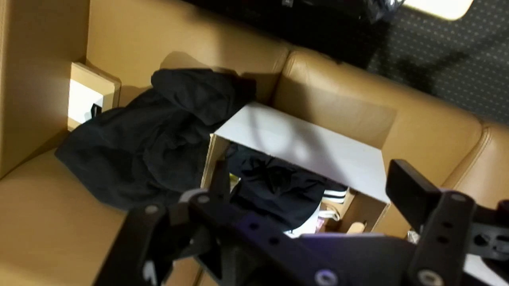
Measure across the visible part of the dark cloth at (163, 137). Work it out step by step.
Real size ≈ 50.1 cm
Edges: (89, 191), (246, 79)
Apparent size = √((246 - 89)² + (191 - 79)²) = 193 px
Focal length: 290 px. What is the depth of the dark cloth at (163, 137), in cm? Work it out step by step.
Distance = focal length × real size / apparent size = 290 × 50.1 / 193 = 75.3 cm
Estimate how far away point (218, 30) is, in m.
0.80
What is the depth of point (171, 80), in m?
0.72
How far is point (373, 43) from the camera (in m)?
1.15
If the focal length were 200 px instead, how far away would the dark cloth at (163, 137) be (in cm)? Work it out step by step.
Distance = focal length × real size / apparent size = 200 × 50.1 / 193 = 51.9 cm
